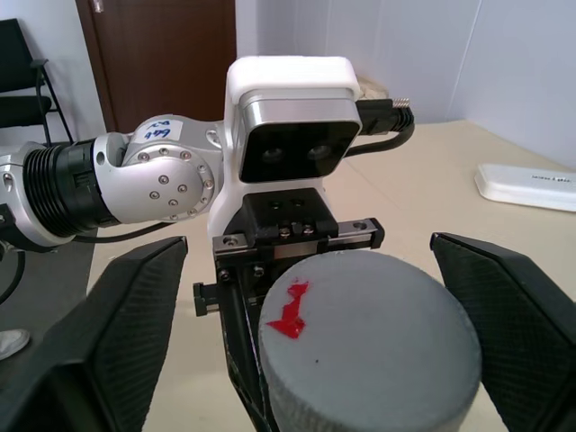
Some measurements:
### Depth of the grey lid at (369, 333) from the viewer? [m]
Its depth is about 0.077 m.

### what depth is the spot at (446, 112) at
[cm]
I'd estimate 87.7 cm.

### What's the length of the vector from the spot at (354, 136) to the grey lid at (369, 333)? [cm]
7.5 cm

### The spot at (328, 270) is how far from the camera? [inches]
Estimated at 3.6 in.

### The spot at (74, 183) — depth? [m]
Close to 0.211 m.

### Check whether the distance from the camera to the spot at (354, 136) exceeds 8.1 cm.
Yes

